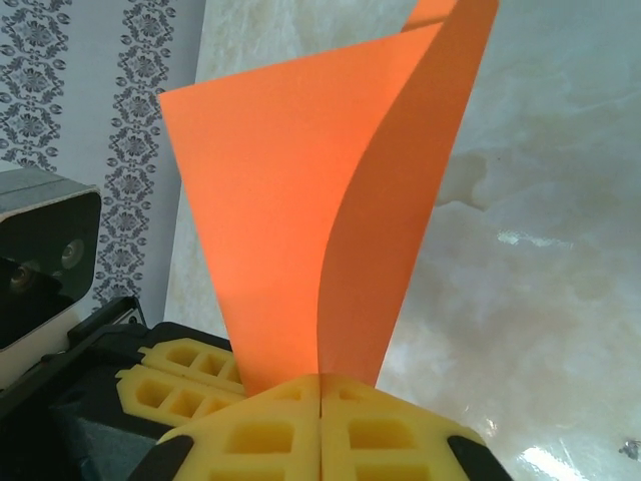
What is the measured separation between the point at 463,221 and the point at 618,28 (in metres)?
0.092

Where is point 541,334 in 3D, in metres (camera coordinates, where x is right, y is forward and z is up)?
(0.088, 0.156, -0.036)

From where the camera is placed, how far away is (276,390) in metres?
0.081

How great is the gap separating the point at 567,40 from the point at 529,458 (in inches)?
6.61

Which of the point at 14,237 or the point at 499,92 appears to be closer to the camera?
the point at 14,237

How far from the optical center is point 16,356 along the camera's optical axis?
0.112m

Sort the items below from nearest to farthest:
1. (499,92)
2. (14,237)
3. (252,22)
1. (14,237)
2. (499,92)
3. (252,22)

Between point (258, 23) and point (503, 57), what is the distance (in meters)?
0.313

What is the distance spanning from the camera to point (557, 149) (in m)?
0.156

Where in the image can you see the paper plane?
[290,200]

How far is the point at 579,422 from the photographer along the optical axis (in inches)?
5.60

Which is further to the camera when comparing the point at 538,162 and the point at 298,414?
the point at 538,162

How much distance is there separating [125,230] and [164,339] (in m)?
0.538

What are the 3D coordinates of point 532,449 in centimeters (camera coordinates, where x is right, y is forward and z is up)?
(8.4, 15.5, -8.2)

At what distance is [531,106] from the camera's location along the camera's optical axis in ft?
0.545

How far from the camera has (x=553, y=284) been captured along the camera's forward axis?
0.504 feet

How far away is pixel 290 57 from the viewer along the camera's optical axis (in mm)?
348

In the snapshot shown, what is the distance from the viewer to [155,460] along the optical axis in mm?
58
